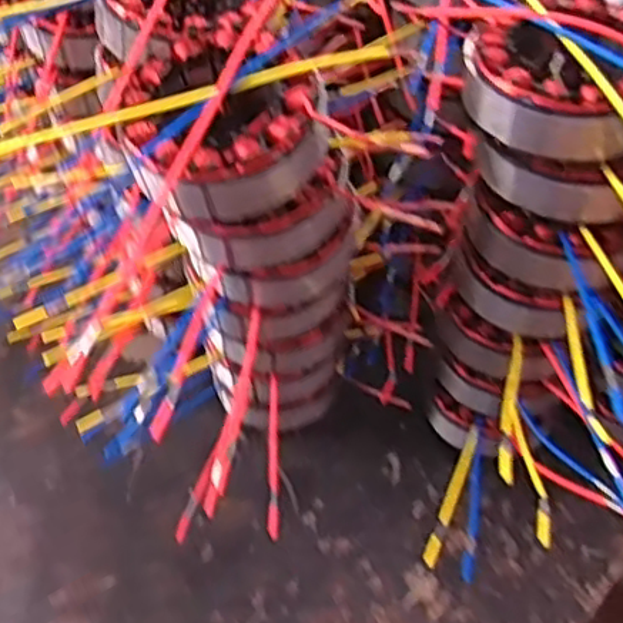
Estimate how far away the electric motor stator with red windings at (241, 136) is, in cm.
35.2
